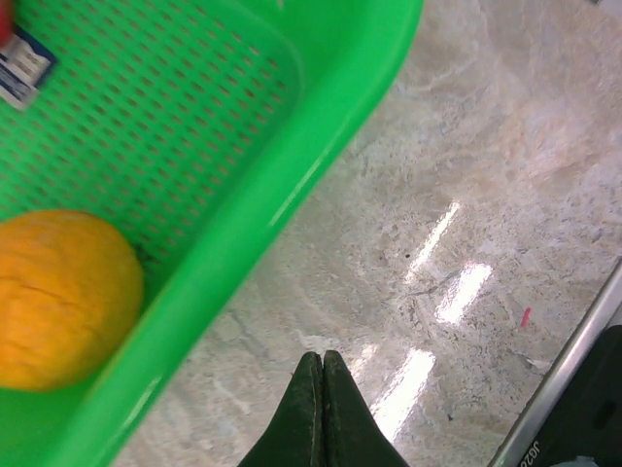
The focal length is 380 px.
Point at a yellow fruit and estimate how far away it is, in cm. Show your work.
Position in the image: (72, 286)
Endpoints: (71, 211), (71, 382)
Apparent size = 382 - 211 = 171 px
Actual size ~ 7.0 cm
Depth = focal length * actual size / apparent size = 380 * 7.0 / 171 = 15.6 cm
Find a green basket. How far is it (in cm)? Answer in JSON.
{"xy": [187, 121], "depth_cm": 20.0}
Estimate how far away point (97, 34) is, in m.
0.199
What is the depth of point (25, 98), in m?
0.200
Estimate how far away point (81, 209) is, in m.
0.202
